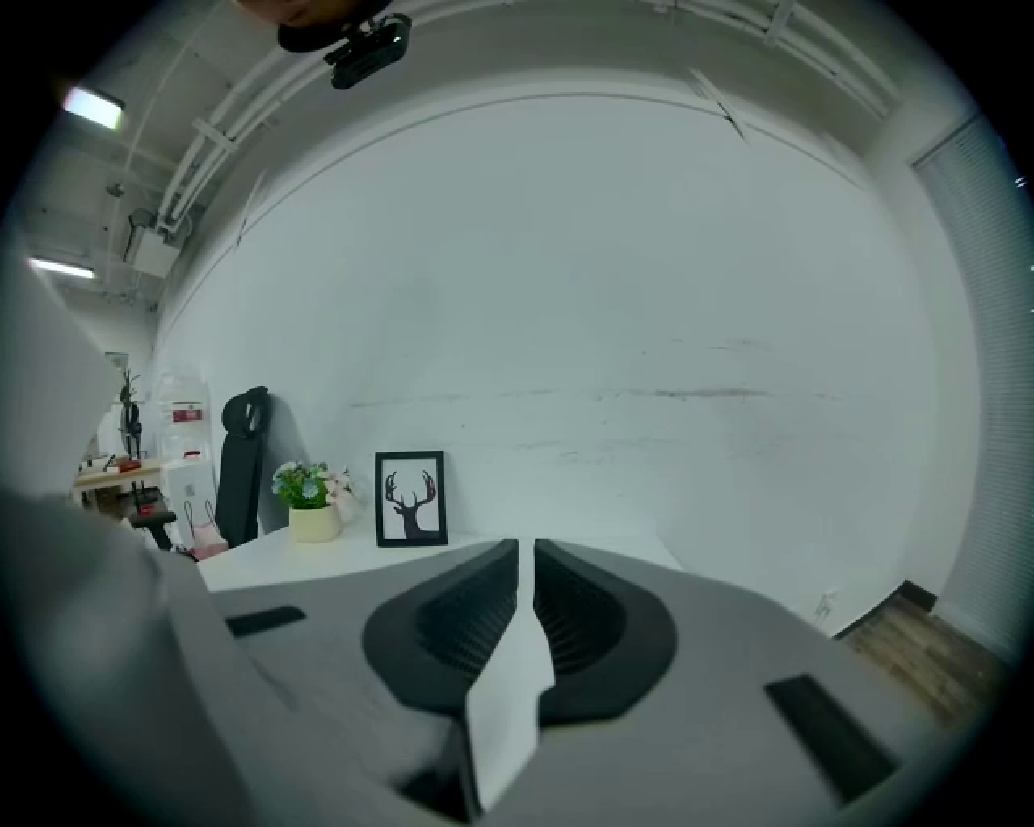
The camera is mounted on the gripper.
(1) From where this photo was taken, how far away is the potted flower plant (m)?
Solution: 0.413 metres
